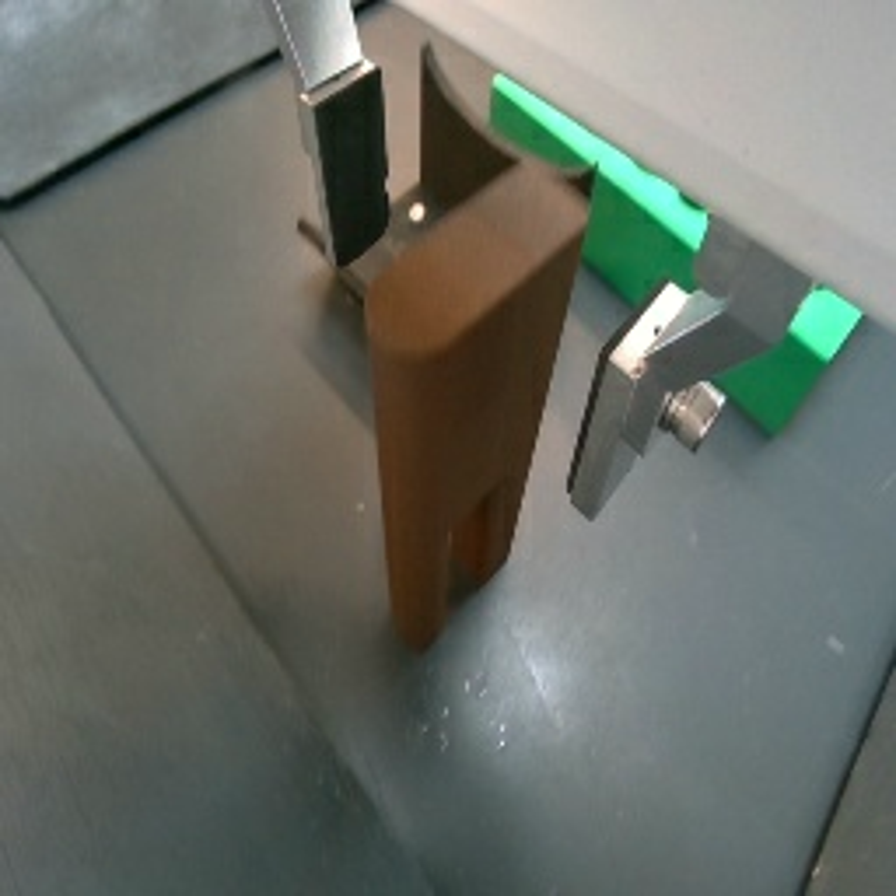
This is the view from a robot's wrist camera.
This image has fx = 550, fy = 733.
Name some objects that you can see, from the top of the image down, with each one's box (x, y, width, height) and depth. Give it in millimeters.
1. brown curved part: [420, 46, 172, 164], 331 mm
2. green plastic block: [490, 74, 371, 360], 305 mm
3. brown plastic block: [368, 164, 216, 484], 123 mm

